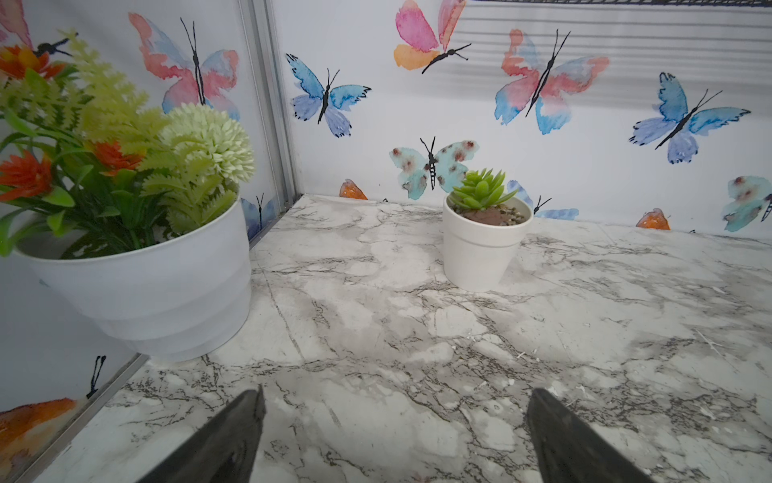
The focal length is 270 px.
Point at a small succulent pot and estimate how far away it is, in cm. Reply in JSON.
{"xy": [478, 245], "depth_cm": 26.9}
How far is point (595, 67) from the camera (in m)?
0.39
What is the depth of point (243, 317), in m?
0.26
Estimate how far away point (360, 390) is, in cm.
21.6
